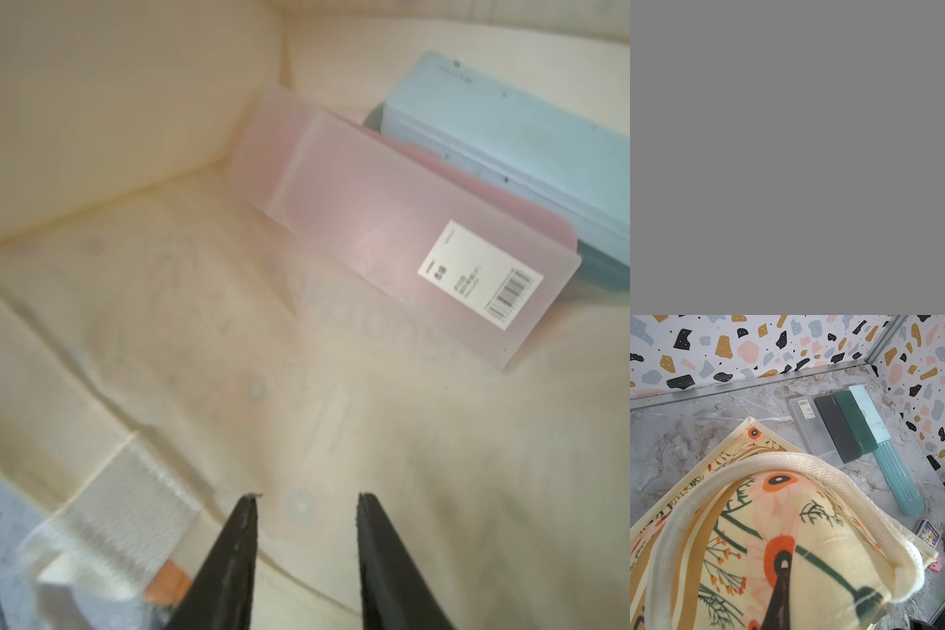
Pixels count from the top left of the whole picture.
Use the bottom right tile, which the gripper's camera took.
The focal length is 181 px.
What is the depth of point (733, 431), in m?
0.433
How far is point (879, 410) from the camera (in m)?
0.628
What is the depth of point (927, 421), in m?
0.646
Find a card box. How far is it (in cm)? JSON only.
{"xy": [926, 534], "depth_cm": 50.7}
